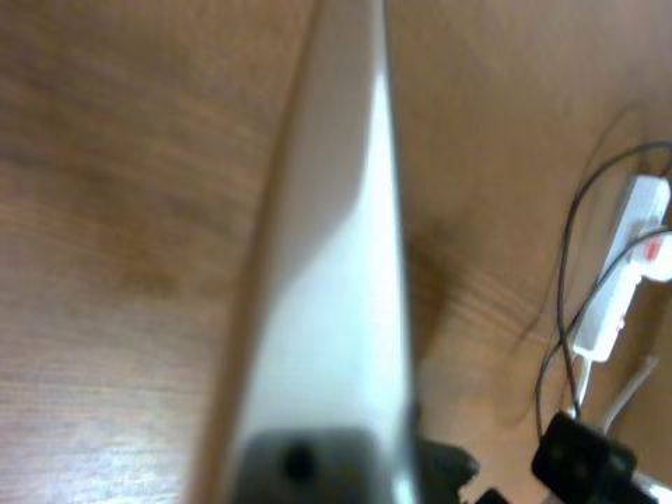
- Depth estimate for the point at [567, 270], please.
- 16.4 inches
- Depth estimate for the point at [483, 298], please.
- 12.8 inches
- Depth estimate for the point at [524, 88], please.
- 11.7 inches
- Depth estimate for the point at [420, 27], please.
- 8.8 inches
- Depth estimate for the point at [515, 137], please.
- 12.0 inches
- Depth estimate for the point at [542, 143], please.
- 13.0 inches
